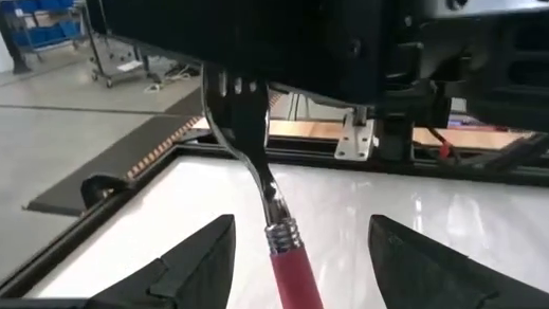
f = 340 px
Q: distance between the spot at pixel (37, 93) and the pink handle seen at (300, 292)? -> 517.4 centimeters
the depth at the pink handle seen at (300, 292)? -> 12.2 centimeters
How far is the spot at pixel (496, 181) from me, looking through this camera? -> 48.5 centimeters
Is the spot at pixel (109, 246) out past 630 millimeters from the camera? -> No
